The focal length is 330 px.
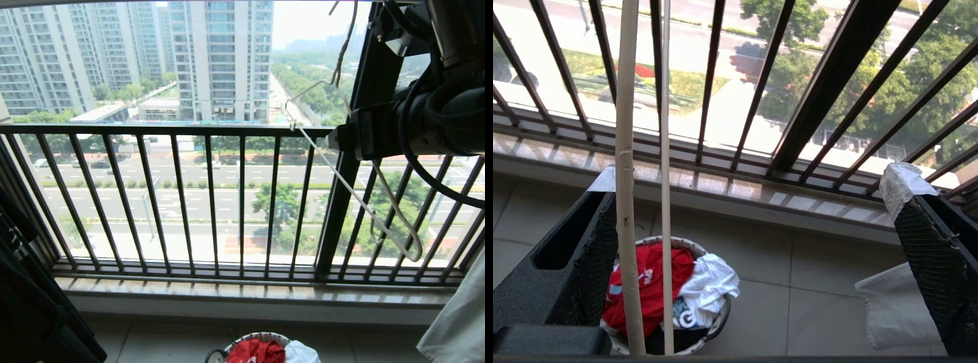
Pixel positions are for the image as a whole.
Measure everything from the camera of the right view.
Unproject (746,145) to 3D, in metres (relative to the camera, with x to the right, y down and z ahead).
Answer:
(0.037, -0.125, 1.136)

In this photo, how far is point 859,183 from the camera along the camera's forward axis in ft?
3.939

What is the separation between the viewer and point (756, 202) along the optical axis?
1175mm

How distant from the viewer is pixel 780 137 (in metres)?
1.073

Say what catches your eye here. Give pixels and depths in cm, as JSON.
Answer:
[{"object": "basket", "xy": [721, 318], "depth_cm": 90.5}, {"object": "red T-shirt", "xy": [650, 286], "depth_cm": 88.0}]

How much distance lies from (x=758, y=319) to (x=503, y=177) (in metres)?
1.175

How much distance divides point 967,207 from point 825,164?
58.4cm

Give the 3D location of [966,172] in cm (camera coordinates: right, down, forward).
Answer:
(77.5, -3.0, 110.0)

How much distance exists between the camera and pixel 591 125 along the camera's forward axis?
1.116 meters

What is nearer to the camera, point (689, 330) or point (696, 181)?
point (689, 330)

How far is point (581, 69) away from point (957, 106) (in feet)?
3.150

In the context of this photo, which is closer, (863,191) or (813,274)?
(863,191)

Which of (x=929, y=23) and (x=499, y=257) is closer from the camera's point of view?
(x=929, y=23)

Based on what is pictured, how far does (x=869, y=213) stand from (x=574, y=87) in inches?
42.07

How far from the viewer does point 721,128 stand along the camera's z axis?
40.96 inches

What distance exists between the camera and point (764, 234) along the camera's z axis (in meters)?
1.390

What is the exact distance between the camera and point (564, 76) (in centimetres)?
86.1

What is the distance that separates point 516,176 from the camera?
130.0 cm
